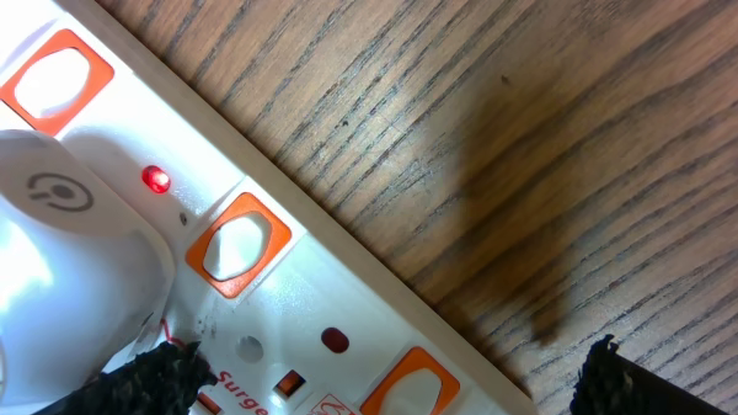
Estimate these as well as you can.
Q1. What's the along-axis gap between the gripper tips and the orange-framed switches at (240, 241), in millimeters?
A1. Close to 8 mm.

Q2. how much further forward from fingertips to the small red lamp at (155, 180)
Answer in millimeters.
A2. Something like 12 mm.

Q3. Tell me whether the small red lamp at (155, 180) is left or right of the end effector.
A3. Easy: left.

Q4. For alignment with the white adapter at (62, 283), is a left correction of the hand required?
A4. Yes.

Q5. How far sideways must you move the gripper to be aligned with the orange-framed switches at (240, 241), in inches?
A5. 1.3 in left to line up with the orange-framed switches at (240, 241).

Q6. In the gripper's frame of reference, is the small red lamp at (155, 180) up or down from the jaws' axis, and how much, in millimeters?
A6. The up/down move of the end effector in its own frame that lines it up with the small red lamp at (155, 180) is 42 mm up.

